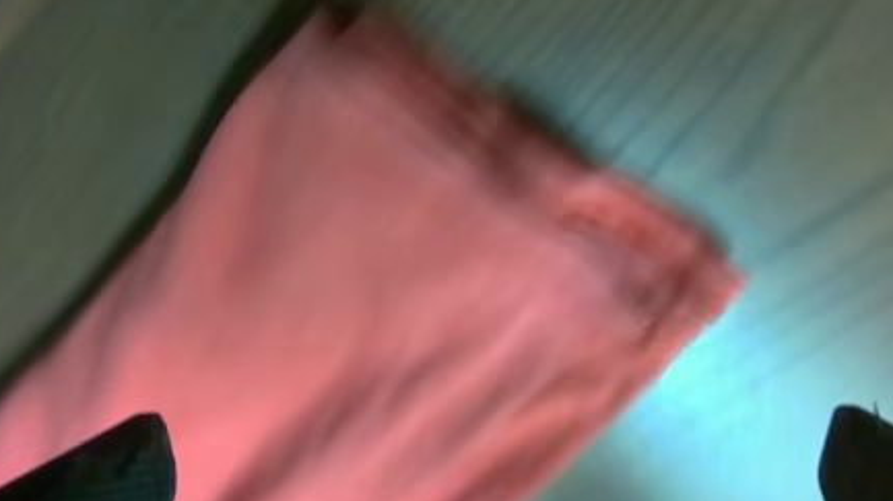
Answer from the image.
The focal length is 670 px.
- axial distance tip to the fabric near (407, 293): 0.123 meters
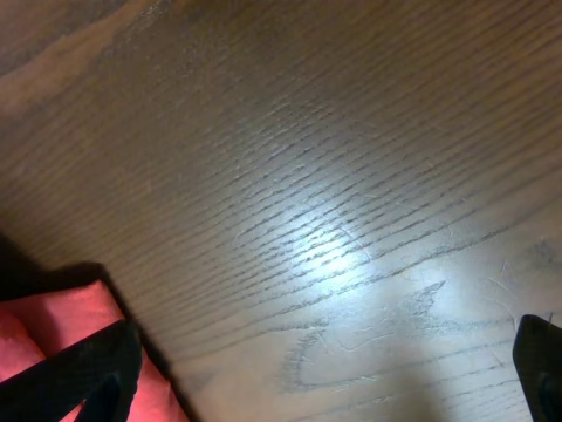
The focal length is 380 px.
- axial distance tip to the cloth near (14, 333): 0.080 meters
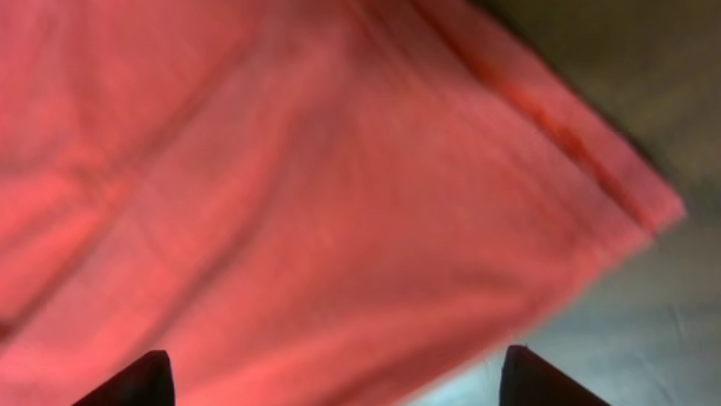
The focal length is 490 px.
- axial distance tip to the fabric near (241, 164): 0.139 meters
